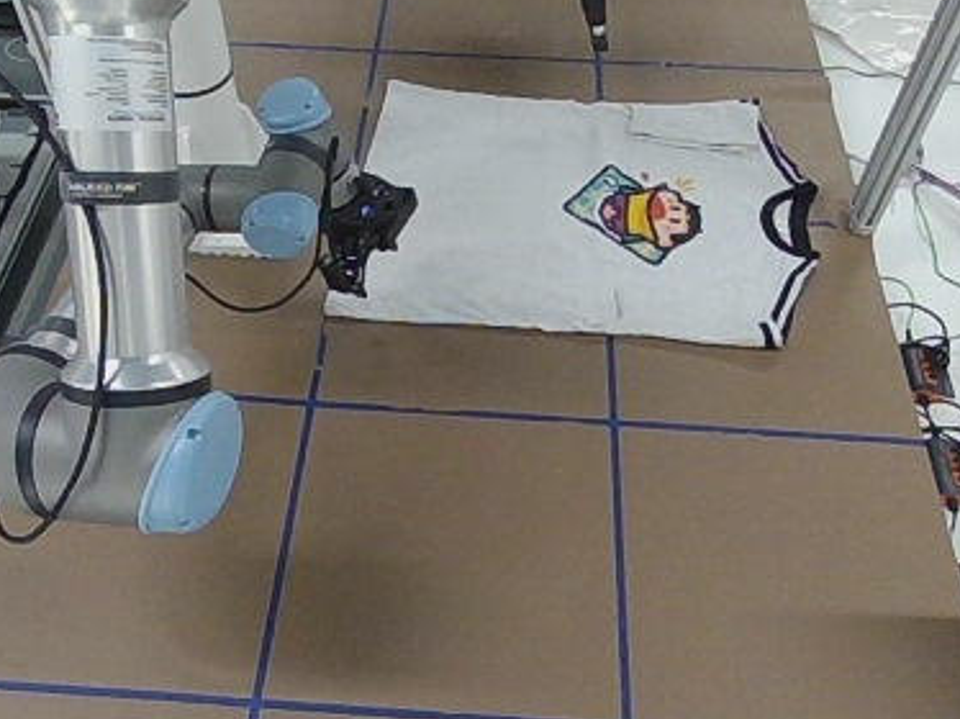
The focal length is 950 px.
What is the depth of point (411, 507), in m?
1.16
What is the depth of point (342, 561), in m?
1.12
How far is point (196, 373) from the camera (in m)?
0.74
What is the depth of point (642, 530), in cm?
114.5
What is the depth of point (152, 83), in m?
0.67
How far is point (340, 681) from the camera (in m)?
1.03
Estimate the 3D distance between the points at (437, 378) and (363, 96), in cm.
63.6
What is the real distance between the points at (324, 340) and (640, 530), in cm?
50.0
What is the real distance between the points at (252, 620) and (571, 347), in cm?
56.3
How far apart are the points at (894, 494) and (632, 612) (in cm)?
38.0
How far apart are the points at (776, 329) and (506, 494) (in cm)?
45.4
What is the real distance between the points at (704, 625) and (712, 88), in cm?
101.1
